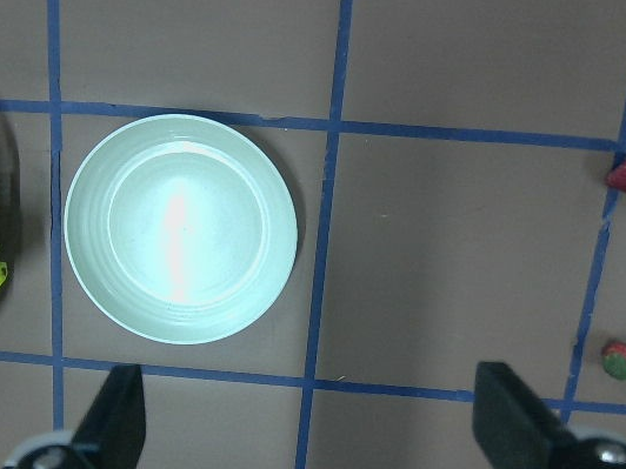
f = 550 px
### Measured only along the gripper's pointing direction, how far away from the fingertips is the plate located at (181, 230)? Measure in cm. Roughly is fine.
~33cm.

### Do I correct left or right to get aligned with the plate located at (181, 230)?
Left.

